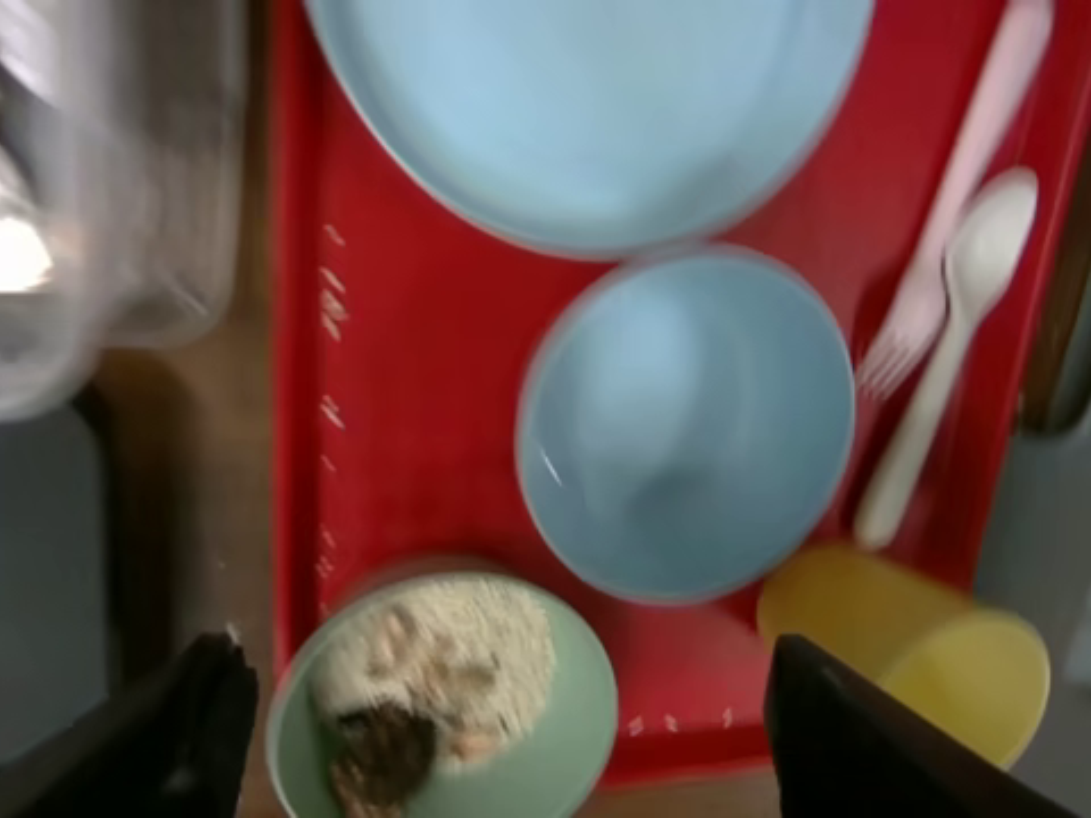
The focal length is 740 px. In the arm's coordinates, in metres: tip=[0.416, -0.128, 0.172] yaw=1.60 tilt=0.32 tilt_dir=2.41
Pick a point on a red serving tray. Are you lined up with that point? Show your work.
Red serving tray: at (401, 378)
Going straight down, the gripper lands at: (396, 398)
Offset right in the image ~ 0.002 m
Offset up in the image ~ 0.007 m
Image right, in the arm's axes = (cos(yaw), sin(yaw)) = (cos(1.60), sin(1.60)) = (-0.029, 1.000)
Image up, in the arm's axes = (-sin(yaw), cos(yaw)) = (-1.000, -0.029)
Move = offset right * image right + offset up * image up = 0.002 * (-0.029, 1.000) + 0.007 * (-1.000, -0.029) = (-0.007, 0.002) m
Target = tip + move = (0.416, -0.128) + (-0.007, 0.002) = (0.409, -0.126) m
Length of the move = sqrt((-0.007)**2 + 0.002**2) = 0.007 m
Lined up (within 0.02 m)? 0.007 < 0.02, so yes
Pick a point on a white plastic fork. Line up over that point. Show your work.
White plastic fork: at (1021, 37)
Going straight down, the gripper lands at: (396, 398)
Offset right in the image ~ 0.234 m
Offset up in the image ~ 0.131 m
Image right, in the arm's axes = (cos(yaw), sin(yaw)) = (cos(1.60), sin(1.60)) = (-0.029, 1.000)
Image up, in the arm's axes = (-sin(yaw), cos(yaw)) = (-1.000, -0.029)
Move = offset right * image right + offset up * image up = 0.234 * (-0.029, 1.000) + 0.131 * (-1.000, -0.029) = (-0.138, 0.230) m
Target = tip + move = (0.416, -0.128) + (-0.138, 0.230) = (0.278, 0.102) m
Length of the move = sqrt((-0.138)**2 + 0.230**2) = 0.268 m
Lined up before moving (within 0.02 m)? 0.268 >= 0.02, so no
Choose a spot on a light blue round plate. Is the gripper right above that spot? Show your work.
Light blue round plate: at (603, 123)
Going straight down, the gripper lands at: (396, 398)
Offset right in the image ~ 0.073 m
Offset up in the image ~ 0.095 m
Image right, in the arm's axes = (cos(yaw), sin(yaw)) = (cos(1.60), sin(1.60)) = (-0.029, 1.000)
Image up, in the arm's axes = (-sin(yaw), cos(yaw)) = (-1.000, -0.029)
Move = offset right * image right + offset up * image up = 0.073 * (-0.029, 1.000) + 0.095 * (-1.000, -0.029) = (-0.097, 0.070) m
Target = tip + move = (0.416, -0.128) + (-0.097, 0.070) = (0.319, -0.058) m
Length of the move = sqrt((-0.097)**2 + 0.070**2) = 0.120 m
Lined up (within 0.02 m)? 0.120 >= 0.02, so no
